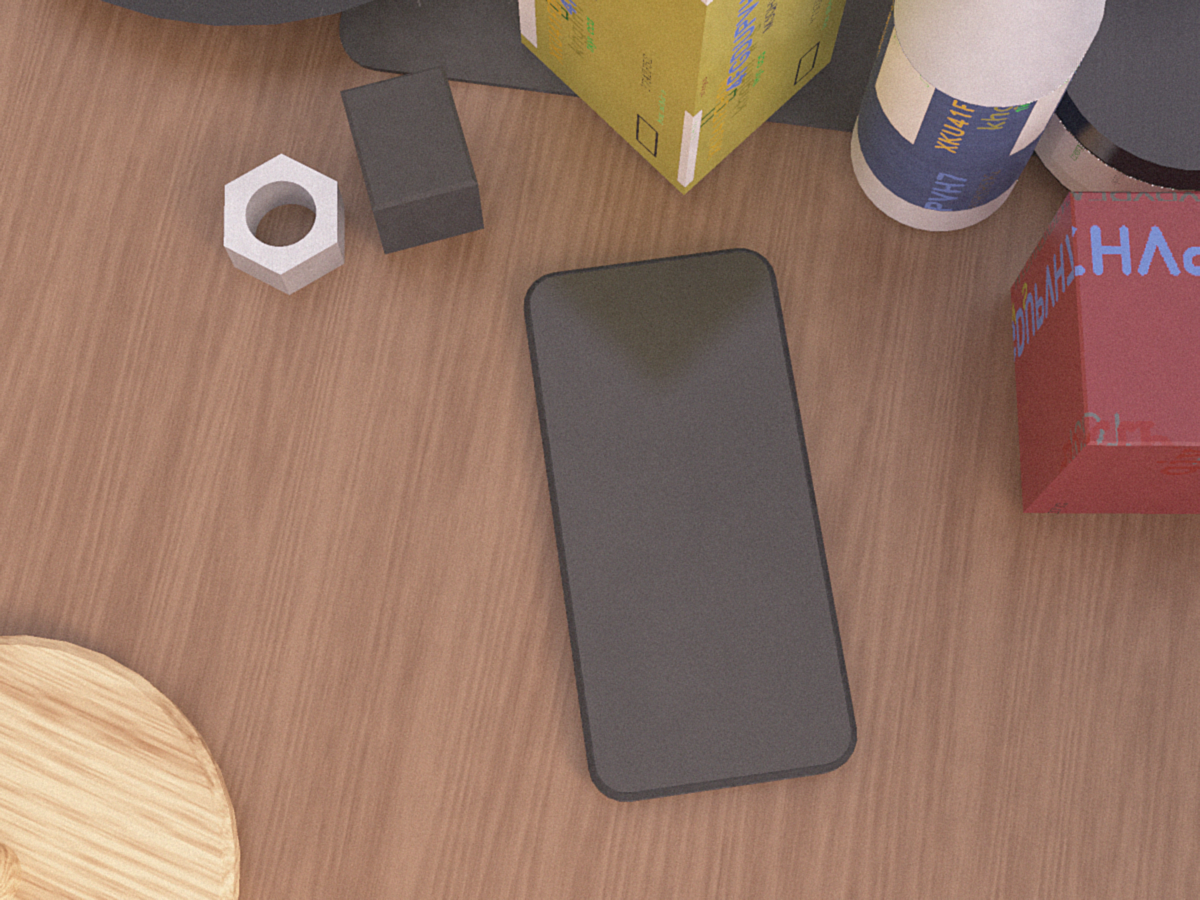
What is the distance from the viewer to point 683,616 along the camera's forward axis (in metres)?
0.52

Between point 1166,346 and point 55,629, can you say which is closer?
point 1166,346

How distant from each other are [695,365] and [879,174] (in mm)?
76

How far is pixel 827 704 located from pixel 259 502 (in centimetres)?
16.8

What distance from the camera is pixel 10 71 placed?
0.57 metres

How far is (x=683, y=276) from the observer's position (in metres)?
0.55

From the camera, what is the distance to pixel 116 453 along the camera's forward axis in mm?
543

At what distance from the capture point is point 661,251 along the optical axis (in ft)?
1.84

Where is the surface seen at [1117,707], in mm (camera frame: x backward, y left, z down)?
(-525, -142, 71)

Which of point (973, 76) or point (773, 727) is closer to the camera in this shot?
point (973, 76)

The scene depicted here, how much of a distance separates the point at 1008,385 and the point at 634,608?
12.8cm

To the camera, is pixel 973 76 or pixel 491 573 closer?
pixel 973 76

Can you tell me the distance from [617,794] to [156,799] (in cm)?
12.2

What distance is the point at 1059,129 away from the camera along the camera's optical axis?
540 mm

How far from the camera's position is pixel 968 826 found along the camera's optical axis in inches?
20.33

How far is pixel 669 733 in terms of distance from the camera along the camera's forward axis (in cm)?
51.4

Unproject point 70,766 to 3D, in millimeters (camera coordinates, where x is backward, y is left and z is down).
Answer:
(-505, 140, 84)
